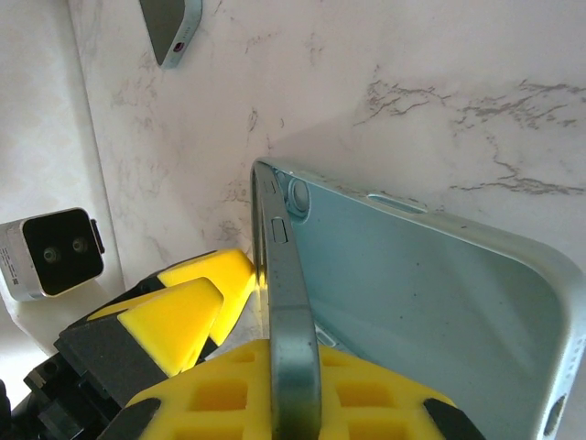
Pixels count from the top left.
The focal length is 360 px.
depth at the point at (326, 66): 14.7 centimetres.
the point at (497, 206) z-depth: 10.4 centimetres.
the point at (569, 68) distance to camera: 8.5 centimetres.
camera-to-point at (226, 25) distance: 20.2 centimetres.
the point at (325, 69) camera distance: 14.8 centimetres.
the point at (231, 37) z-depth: 20.0 centimetres.
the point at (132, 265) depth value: 51.2 centimetres.
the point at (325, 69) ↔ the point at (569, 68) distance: 8.6 centimetres.
